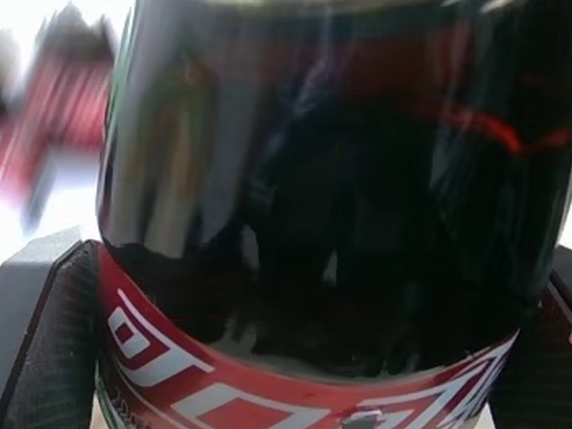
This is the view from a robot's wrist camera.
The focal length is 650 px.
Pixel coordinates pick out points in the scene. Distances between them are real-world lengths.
1. What's the distance between the spot at pixel (x=397, y=382) and the spot at pixel (x=471, y=377)?
1.0 cm.
2. What is the distance between the camera and the spot at pixel (x=454, y=410)?
7.1 cm.
3. Does the gap between the lens and the spot at pixel (x=187, y=392) exceed 4 cm? Answer yes or no.
Yes.
4. Find the distance between the spot at pixel (x=358, y=382) and the camera.
6.4 cm.
